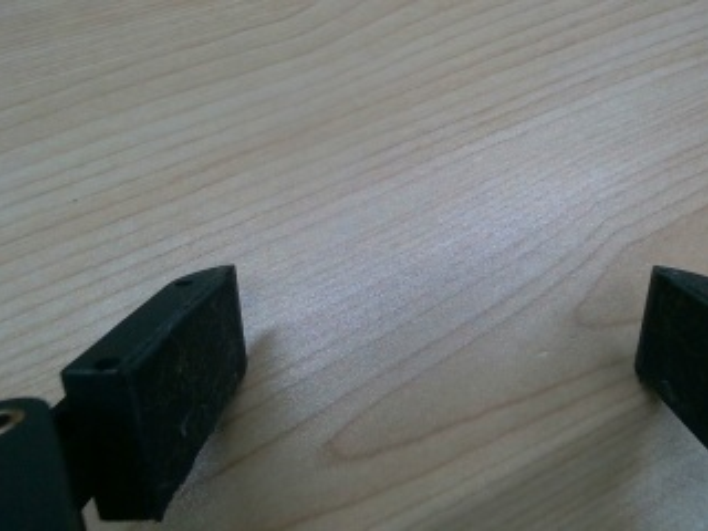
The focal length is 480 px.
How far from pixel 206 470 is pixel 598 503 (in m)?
0.07

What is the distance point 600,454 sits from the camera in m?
0.09

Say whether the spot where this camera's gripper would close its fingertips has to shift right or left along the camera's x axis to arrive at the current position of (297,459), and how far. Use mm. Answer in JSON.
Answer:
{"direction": "left", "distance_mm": 30}

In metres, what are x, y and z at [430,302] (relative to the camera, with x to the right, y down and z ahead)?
(0.017, 0.008, 0.107)

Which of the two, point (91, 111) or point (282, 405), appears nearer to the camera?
point (282, 405)

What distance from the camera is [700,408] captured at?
6.8 cm

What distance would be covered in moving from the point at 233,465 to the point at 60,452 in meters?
0.04

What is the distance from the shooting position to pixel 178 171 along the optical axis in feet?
0.43

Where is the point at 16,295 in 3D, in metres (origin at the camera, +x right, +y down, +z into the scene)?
(-0.077, 0.007, 0.116)

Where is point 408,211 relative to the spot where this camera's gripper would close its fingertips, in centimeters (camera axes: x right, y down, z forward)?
(-0.6, -2.1, 0.7)

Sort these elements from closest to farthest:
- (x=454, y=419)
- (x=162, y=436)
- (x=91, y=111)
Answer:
(x=162, y=436), (x=454, y=419), (x=91, y=111)

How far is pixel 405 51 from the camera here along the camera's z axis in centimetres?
14.6

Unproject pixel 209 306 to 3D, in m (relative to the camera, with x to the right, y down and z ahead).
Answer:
(-0.024, 0.007, 0.081)

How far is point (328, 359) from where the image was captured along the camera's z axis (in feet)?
0.34

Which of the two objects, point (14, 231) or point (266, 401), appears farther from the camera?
point (14, 231)

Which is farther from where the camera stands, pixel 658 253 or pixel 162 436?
pixel 658 253

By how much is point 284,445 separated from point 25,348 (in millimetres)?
62

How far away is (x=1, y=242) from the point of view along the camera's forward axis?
123 millimetres

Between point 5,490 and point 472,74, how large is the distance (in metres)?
0.14

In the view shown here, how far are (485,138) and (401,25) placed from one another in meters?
0.05

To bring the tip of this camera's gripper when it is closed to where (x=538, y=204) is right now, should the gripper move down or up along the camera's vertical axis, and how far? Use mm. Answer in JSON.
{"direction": "up", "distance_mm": 23}

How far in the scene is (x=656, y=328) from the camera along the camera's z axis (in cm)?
7.8

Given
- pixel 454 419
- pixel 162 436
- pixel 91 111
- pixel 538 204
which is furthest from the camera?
pixel 91 111

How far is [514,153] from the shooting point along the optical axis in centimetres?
12.5

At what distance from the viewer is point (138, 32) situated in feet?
0.52

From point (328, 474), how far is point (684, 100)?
139 mm

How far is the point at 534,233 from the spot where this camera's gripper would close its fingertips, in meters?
0.03
